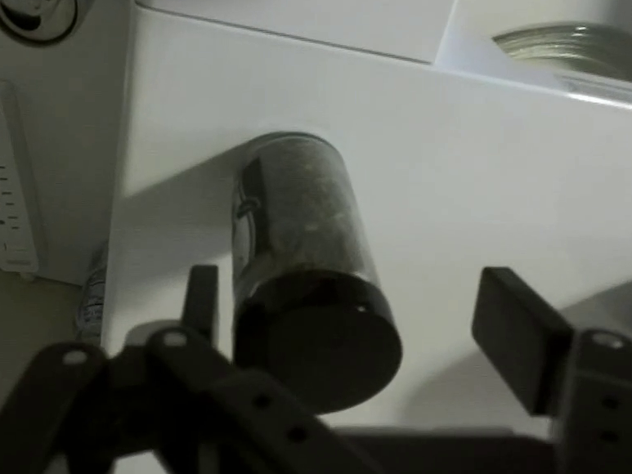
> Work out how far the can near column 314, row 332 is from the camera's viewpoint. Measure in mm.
About 150 millimetres.
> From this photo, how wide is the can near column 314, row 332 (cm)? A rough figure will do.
Maybe 4 centimetres.
